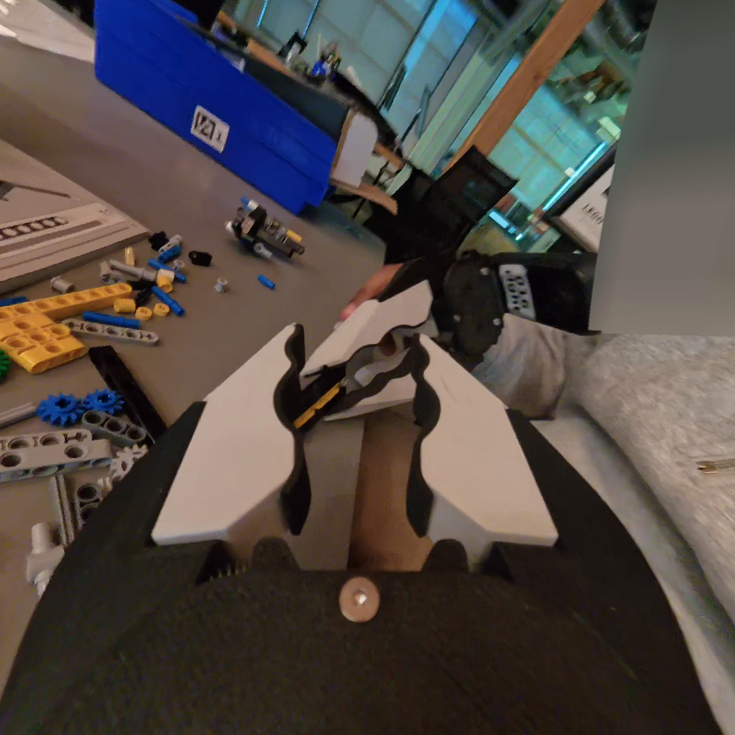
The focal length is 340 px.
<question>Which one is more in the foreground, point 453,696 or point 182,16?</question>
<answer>Point 453,696.</answer>
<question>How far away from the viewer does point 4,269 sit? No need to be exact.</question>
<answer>0.16 m.</answer>
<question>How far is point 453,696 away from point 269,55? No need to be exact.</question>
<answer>1.89 m.</answer>
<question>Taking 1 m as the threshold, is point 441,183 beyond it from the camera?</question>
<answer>Yes.</answer>
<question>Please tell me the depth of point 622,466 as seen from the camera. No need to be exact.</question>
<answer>0.22 m.</answer>
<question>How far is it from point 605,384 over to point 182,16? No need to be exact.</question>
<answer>0.70 m.</answer>
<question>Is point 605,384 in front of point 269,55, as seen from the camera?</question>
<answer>Yes.</answer>
